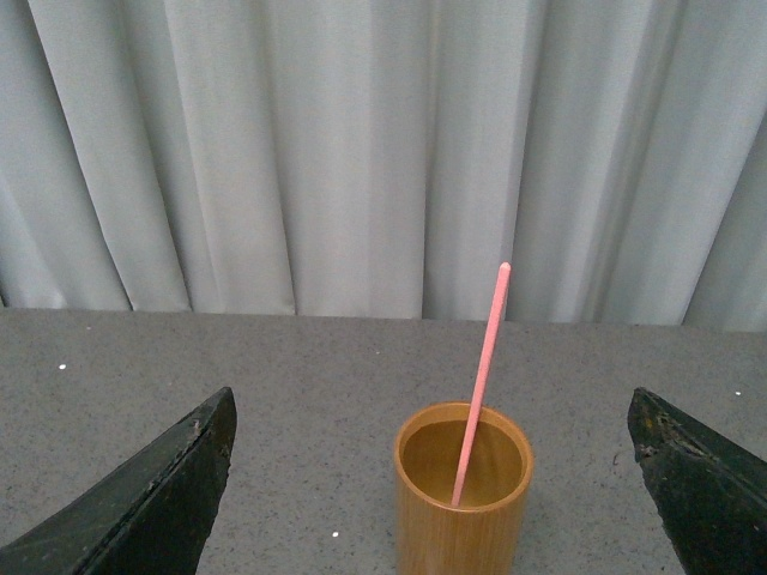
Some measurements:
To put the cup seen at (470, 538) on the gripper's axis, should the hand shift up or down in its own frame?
down

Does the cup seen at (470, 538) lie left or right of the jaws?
right

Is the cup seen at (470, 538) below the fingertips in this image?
yes

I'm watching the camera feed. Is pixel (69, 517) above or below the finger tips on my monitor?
below

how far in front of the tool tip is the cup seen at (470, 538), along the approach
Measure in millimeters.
around 84 mm

